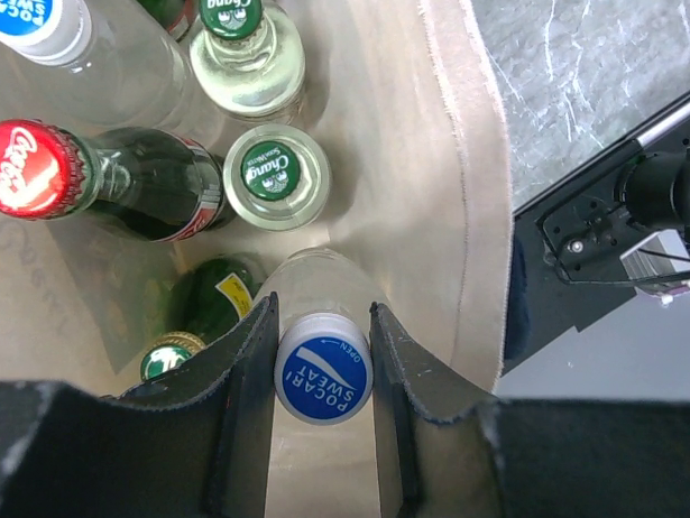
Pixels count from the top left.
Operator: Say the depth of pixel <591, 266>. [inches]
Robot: 15.4 in
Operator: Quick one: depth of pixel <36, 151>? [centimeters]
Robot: 11.7 cm
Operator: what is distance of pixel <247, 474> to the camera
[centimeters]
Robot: 9.2 cm
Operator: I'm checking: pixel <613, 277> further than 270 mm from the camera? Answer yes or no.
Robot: yes
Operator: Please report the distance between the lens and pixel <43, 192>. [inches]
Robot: 4.7 in
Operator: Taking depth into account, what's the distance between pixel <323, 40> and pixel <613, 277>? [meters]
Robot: 0.327 m
